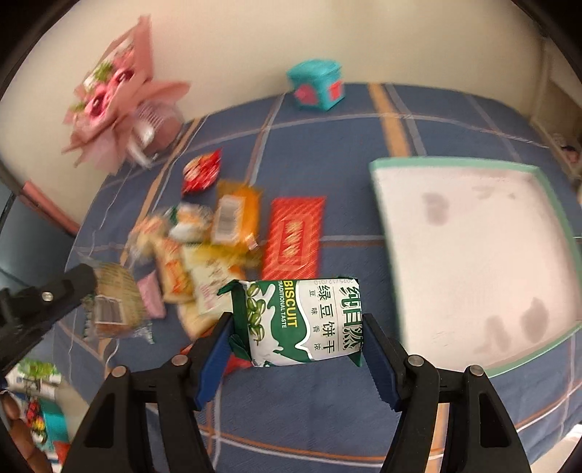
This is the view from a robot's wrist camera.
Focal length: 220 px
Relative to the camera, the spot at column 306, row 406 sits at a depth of 16.3 centimeters.
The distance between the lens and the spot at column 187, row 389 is 6.2 centimeters.
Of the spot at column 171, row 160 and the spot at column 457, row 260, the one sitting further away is the spot at column 171, row 160.
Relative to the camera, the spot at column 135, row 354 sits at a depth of 22.3 centimeters.
